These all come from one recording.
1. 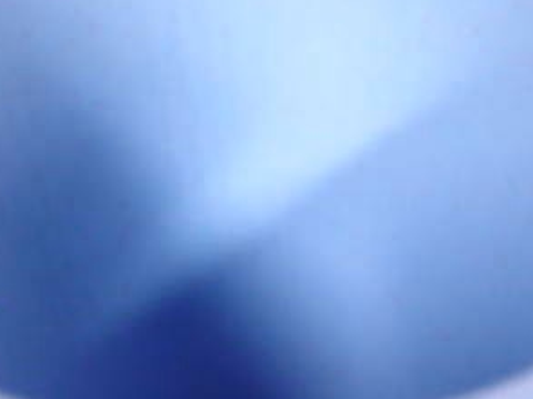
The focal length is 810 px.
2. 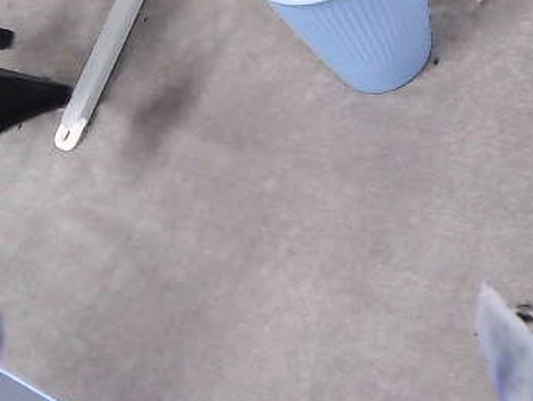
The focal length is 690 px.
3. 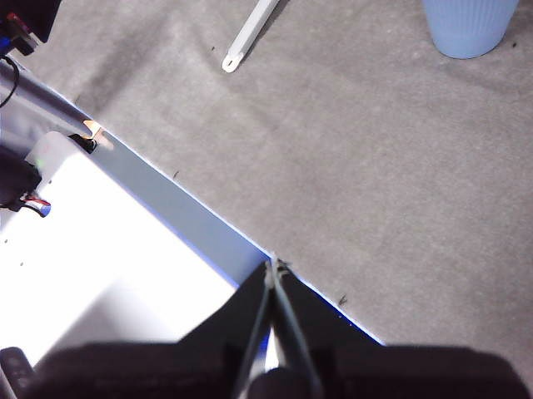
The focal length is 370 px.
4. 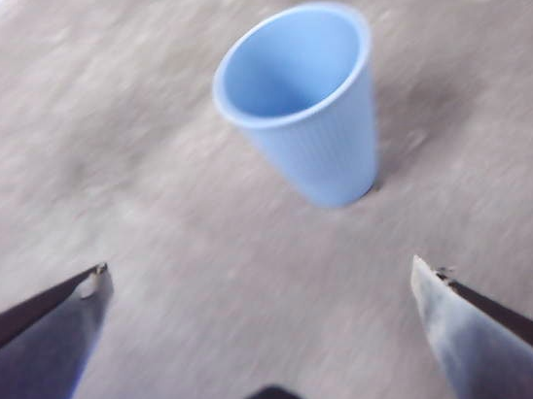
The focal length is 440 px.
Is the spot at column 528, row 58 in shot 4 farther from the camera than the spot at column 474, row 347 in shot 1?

Yep.

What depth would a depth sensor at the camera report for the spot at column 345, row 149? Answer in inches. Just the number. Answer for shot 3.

13.2

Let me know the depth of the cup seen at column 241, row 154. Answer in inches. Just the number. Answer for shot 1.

4.8

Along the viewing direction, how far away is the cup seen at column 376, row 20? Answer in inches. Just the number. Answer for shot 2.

12.6

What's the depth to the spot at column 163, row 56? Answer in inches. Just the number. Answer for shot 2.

18.7

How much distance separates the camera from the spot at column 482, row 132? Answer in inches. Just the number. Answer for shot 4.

11.2

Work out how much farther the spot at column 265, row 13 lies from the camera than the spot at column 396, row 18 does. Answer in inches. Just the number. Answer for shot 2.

4.9

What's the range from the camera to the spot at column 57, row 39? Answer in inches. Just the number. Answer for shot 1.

4.0

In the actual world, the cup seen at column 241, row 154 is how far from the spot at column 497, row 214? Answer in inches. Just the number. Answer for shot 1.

1.5

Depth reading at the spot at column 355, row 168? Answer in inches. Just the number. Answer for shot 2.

15.2

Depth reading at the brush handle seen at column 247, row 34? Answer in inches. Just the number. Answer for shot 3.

16.4

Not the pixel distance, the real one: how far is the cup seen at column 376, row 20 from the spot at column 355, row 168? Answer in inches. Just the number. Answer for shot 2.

3.6

